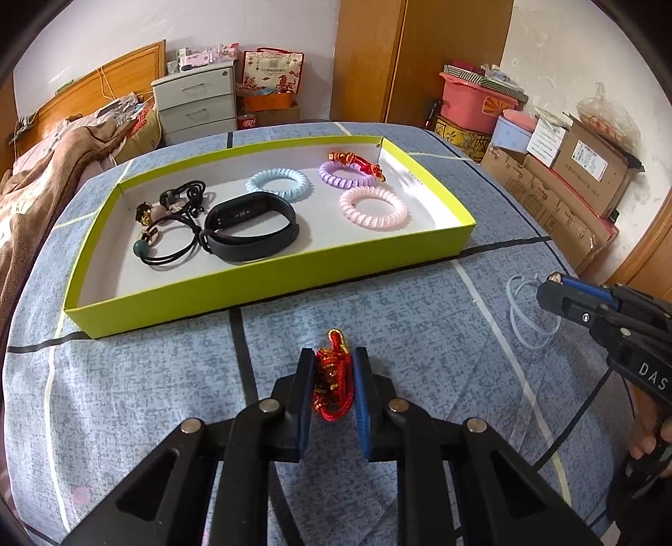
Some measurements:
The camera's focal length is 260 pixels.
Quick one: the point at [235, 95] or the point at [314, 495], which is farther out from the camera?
the point at [235, 95]

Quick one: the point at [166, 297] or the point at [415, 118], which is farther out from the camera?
the point at [415, 118]

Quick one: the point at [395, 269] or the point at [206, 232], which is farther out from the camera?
the point at [395, 269]

